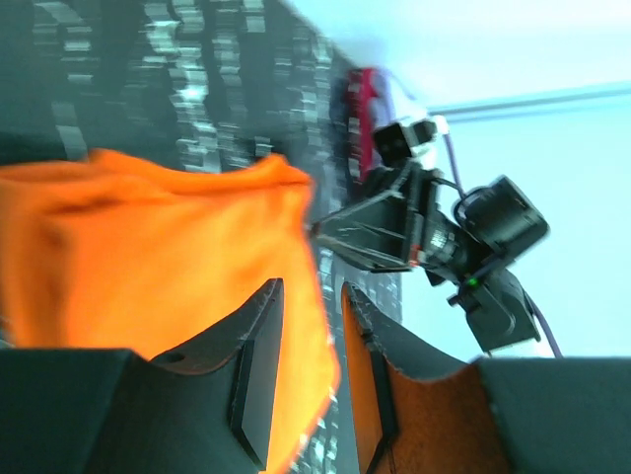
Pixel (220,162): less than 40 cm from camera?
Yes
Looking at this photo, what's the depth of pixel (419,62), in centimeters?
About 51.7 cm
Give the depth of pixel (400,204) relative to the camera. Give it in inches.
About 13.4 in
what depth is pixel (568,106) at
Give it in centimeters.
About 69.1 cm
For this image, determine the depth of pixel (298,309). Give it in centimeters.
About 29.6 cm
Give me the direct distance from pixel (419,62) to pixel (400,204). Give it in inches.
About 11.1 in
